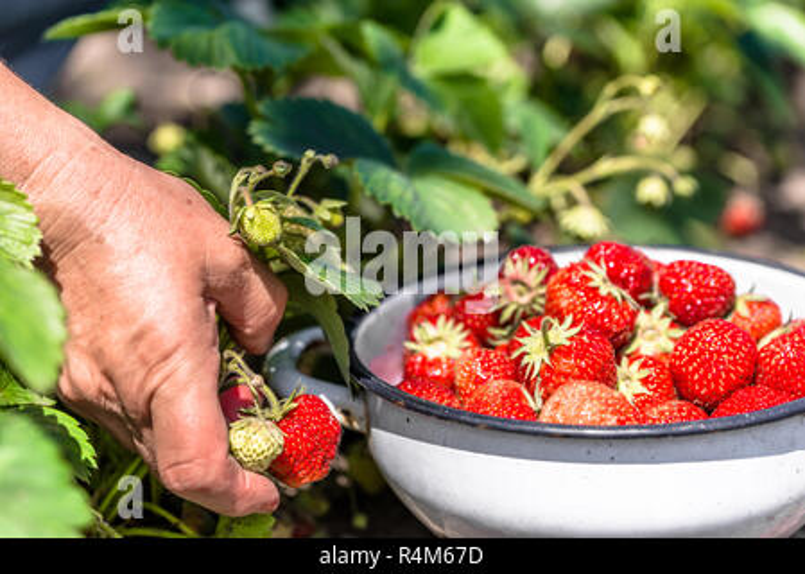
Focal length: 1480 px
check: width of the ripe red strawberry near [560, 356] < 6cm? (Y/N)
Y

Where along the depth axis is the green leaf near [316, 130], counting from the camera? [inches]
I'd estimate 22.5in.

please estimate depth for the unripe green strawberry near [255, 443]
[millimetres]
Looks like 416mm.

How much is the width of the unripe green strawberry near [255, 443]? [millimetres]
My estimate is 15mm.

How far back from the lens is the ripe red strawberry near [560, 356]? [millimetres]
It's 455mm away.

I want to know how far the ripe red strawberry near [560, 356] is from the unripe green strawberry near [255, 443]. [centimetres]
Around 10.0cm, point to point.

